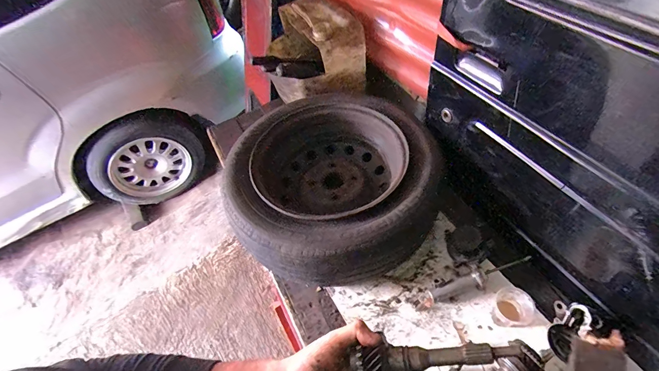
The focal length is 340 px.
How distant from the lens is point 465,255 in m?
0.778

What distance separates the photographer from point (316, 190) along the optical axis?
0.891 m

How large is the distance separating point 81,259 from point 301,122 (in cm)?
152.9

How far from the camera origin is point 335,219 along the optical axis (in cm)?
69.8

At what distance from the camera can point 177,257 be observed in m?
1.734

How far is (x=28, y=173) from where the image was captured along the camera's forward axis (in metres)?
1.549

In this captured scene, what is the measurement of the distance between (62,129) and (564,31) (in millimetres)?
1846

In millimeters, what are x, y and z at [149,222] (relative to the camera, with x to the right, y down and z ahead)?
(-1005, 206, 1881)

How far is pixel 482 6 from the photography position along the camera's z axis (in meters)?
0.588

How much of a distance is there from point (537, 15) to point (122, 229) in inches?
80.96

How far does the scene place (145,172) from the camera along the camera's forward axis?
5.819ft

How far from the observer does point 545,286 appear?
737 millimetres

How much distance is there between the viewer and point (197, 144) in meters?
1.836

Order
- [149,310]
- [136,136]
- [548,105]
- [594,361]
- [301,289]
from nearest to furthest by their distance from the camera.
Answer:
[594,361], [548,105], [301,289], [149,310], [136,136]

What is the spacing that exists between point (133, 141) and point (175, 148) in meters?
0.202

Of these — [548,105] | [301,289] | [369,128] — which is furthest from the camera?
[369,128]

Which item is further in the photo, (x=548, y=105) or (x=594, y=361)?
(x=548, y=105)

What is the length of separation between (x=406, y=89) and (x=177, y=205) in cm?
147.5

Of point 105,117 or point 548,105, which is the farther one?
point 105,117

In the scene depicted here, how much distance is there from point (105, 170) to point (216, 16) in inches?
36.62

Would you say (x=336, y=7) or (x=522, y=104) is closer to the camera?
(x=522, y=104)

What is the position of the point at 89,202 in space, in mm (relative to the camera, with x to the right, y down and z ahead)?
(-1252, 89, 1757)

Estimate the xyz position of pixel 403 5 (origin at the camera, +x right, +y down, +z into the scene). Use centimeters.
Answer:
(22.6, -55.3, 103.1)
